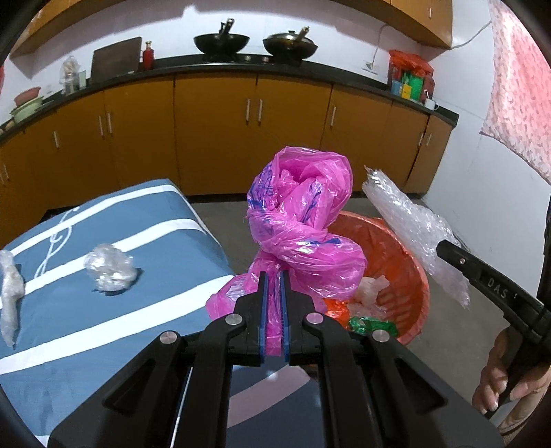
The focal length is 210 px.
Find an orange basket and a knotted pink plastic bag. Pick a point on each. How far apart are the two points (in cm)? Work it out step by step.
Orange basket: at (410, 262), depth: about 31.7 cm
Knotted pink plastic bag: at (303, 227), depth: about 11.3 cm
Gap in the image plane: about 23.4 cm
Depth gap = 31.7 - 11.3 = 20.4 cm
Distance = sqrt(gap in the image plane^2 + depth gap^2) = sqrt(23.4^2 + 20.4^2) = 31.0 cm
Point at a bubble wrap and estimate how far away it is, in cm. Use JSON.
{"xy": [410, 227], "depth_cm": 17.5}
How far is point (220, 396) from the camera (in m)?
0.040
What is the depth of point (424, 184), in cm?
144.1
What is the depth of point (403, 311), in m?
0.286
